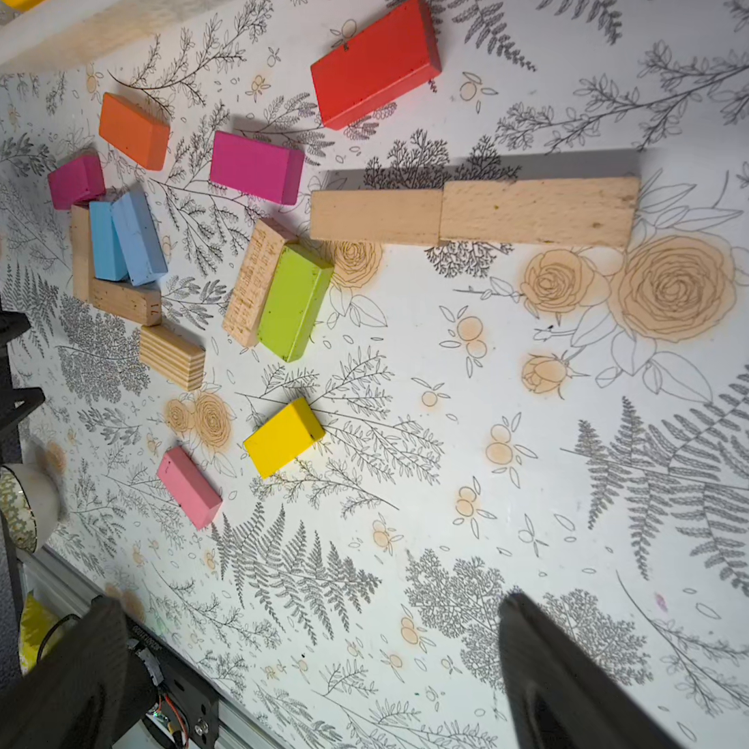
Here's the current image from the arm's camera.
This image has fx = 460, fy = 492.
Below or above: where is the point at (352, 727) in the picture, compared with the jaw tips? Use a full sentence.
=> The point at (352, 727) appears below the jaw tips in the picture.
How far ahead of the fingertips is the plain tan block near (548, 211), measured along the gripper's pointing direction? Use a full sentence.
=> Moving straight along its axis, the tool tip reaches the level of the plain tan block near (548, 211) after 13.2 cm.
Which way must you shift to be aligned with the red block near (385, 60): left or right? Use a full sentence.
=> To center on the red block near (385, 60), the arm must translate right.
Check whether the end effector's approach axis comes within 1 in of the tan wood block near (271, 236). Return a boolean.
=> false
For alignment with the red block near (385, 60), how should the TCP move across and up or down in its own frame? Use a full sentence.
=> The sideways and vertical offset from the gripper's axis to the red block near (385, 60) is 3.4 cm to the right and 10.9 cm up.
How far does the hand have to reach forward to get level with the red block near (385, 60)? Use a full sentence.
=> The forward offset of the red block near (385, 60) from the gripper's fingertips along the gripper's pointing direction is 18.9 cm.
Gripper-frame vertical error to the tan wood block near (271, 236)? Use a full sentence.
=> In the tool frame, the vertical correction needed to align with the tan wood block near (271, 236) is 2.7 cm up.
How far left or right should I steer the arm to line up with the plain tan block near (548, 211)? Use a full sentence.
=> Compared with the fingertips, the plain tan block near (548, 211) sits off to the side by 9.7 cm to the right.
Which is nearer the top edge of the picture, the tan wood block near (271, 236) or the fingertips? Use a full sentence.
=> The tan wood block near (271, 236) is closer to the top edge than the fingertips.
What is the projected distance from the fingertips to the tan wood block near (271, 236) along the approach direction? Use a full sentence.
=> The gripper's remaining advance to be level with the tan wood block near (271, 236) is 21.3 cm.
